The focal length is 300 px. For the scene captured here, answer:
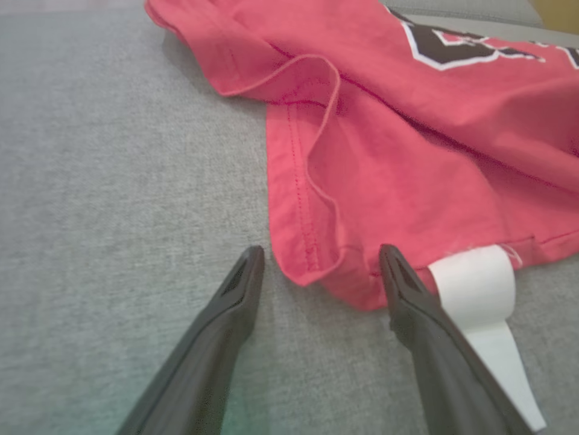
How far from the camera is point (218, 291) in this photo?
0.284ft

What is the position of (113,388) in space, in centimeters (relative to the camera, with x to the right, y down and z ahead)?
(-4.9, 4.7, 8.3)

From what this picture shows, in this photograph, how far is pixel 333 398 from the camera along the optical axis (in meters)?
0.082

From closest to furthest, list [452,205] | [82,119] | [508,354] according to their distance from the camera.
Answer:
1. [508,354]
2. [452,205]
3. [82,119]

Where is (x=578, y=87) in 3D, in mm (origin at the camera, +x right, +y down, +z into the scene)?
(116, -53, 105)

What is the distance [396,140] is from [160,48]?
0.530 ft

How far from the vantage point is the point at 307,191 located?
0.381 ft

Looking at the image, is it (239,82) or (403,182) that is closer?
(403,182)

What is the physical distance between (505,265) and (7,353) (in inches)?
5.99

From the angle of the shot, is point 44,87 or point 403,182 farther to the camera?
point 44,87

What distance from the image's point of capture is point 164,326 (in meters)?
0.092

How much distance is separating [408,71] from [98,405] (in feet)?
0.553

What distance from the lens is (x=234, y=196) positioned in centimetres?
12.1

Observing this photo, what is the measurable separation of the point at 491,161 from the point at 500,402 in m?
0.109

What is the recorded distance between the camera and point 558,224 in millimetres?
112

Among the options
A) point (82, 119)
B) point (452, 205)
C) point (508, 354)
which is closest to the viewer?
point (508, 354)

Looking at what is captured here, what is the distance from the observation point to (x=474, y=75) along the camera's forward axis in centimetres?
13.1

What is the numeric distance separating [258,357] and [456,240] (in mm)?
79

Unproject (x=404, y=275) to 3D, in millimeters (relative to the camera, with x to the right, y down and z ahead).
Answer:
(35, 18, 86)

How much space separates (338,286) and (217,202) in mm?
59

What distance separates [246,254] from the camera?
98 mm

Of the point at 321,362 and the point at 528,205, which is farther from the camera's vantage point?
the point at 528,205

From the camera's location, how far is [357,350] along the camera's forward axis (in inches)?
3.52
